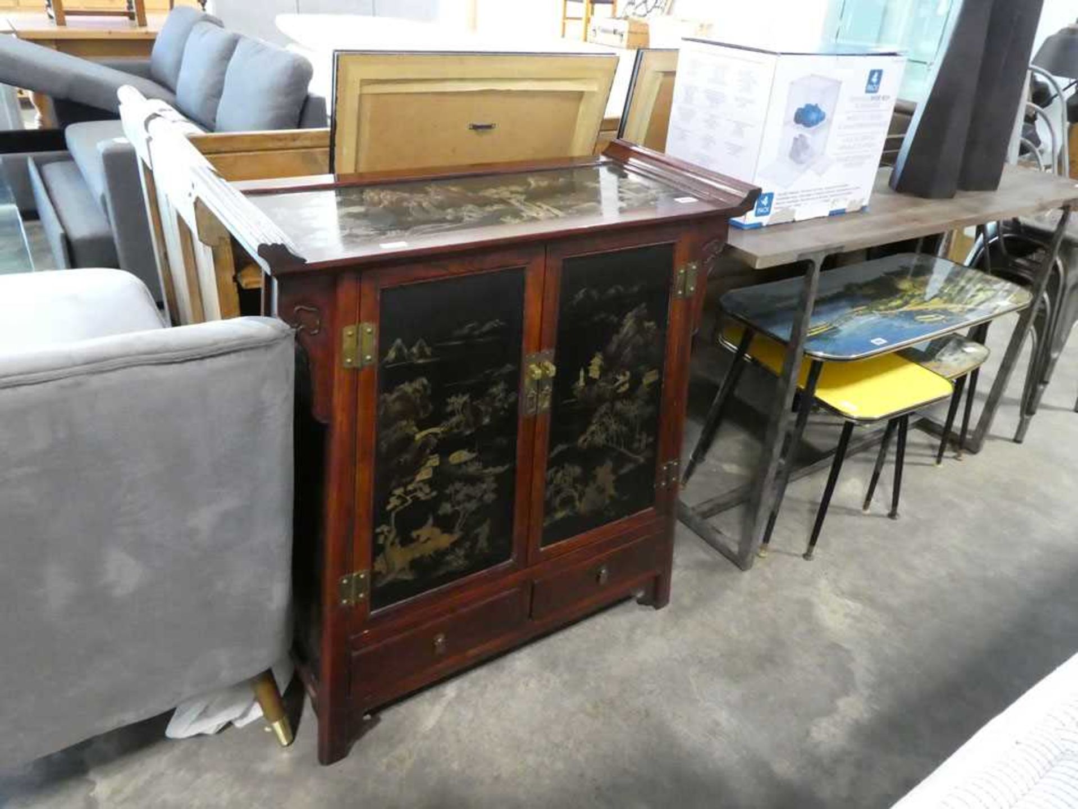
**Question:** Find the distance between the cardboard product box at pixel (785, 124) and the camera.
Options: 2.5 m | 1.6 m | 1.1 m | 0.7 m
**Answer:** 2.5 m

**Question:** Find the distance between the black lacquer door panel at pixel (445, 431) and the camera.
Options: 4.4 m | 1.5 m | 3.1 m | 2.2 m
**Answer:** 2.2 m

**Question:** Find the distance between the cabinet top with painted scene at pixel (465, 206) and the camera.
Options: 3.4 m | 2.2 m | 1.4 m
**Answer:** 2.2 m

**Question:** Find the distance between point (35, 647) and the camera.
Options: 1.9 m | 4.2 m
**Answer:** 1.9 m

**Question:** Find the distance between point (947, 125) and the camera.
Options: 2.9 m | 1.4 m
**Answer:** 2.9 m

**Question:** Find the distance between point (62, 364) and the camera.
Options: 1.1 m | 1.8 m | 0.4 m | 0.6 m
**Answer:** 1.8 m

